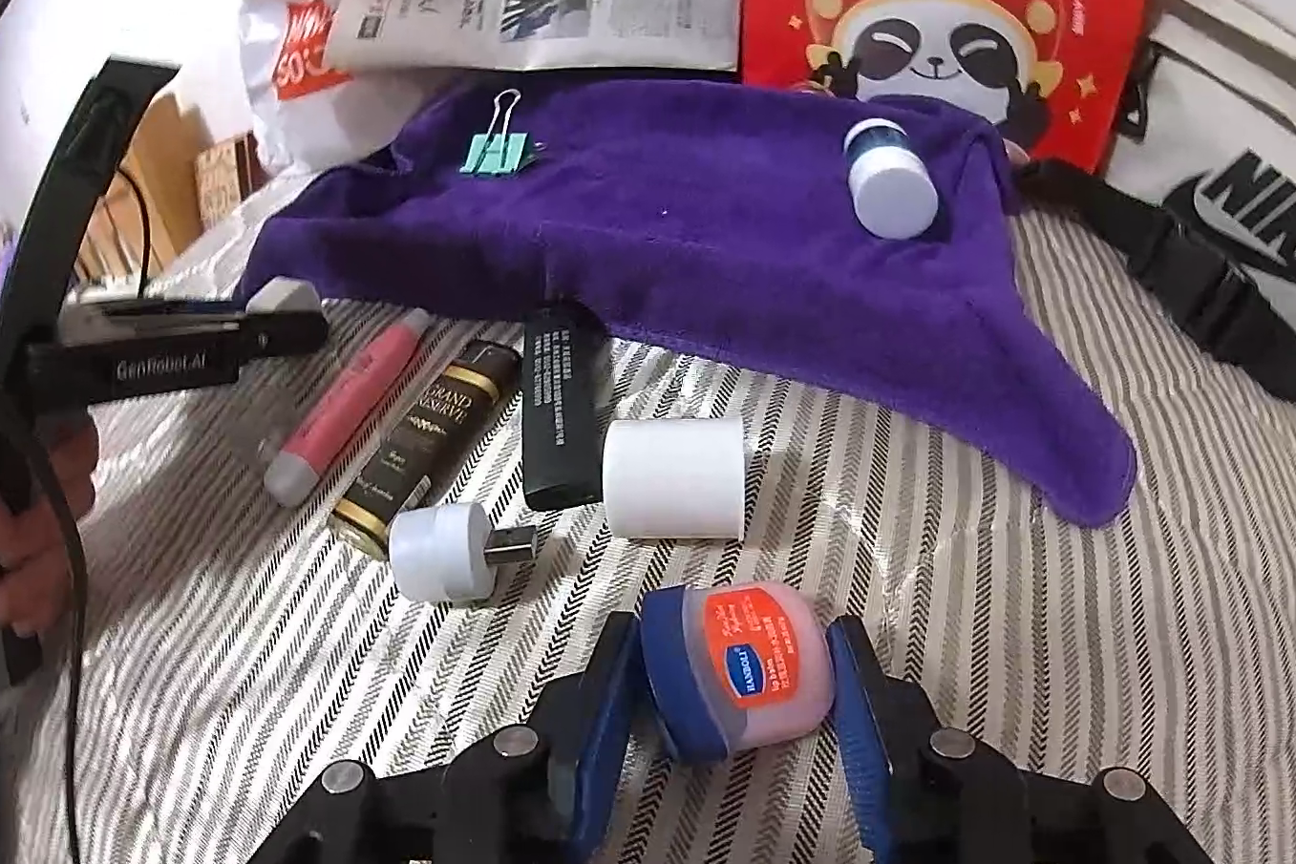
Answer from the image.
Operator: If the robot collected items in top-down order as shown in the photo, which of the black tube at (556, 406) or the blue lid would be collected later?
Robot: The blue lid
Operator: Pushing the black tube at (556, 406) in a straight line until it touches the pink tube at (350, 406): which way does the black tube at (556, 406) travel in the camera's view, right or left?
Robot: Left
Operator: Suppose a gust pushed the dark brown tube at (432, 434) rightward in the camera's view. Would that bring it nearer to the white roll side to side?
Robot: Yes
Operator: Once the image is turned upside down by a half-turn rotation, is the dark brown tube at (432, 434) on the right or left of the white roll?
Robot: Right
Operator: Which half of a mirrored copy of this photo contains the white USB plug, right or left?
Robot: Right
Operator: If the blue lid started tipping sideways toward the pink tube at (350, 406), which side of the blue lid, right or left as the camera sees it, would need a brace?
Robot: Left
